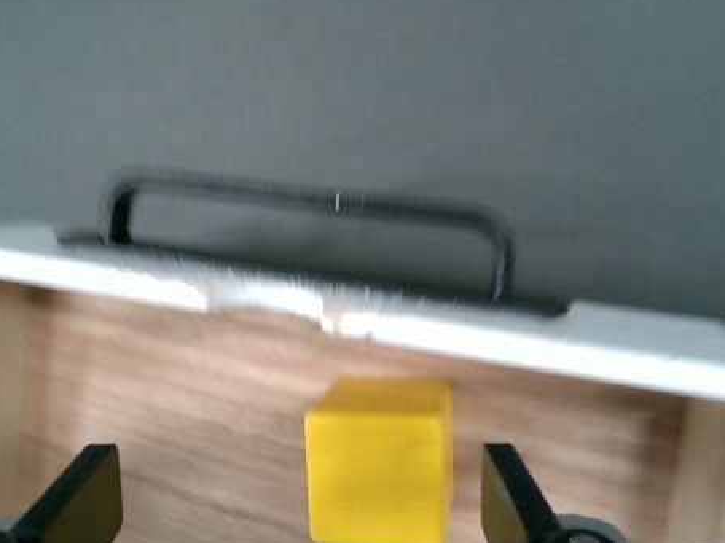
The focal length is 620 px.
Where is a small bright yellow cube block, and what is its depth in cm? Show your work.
Pixel: (380, 432)
Opposite edges: (308, 465), (451, 465)
Span in the image = 451 - 308 = 143 px
True span ≈ 5.0 cm
Depth = focal length · true span / span in the image = 620 · 5.0 / 143 = 21.7 cm
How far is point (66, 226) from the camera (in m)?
0.421
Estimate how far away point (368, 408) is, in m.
0.218
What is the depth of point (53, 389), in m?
0.301
